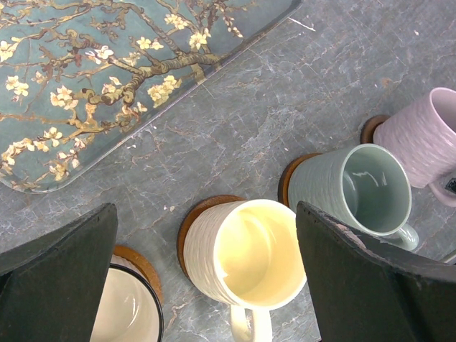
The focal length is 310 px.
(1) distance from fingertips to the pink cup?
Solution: ~322 mm.
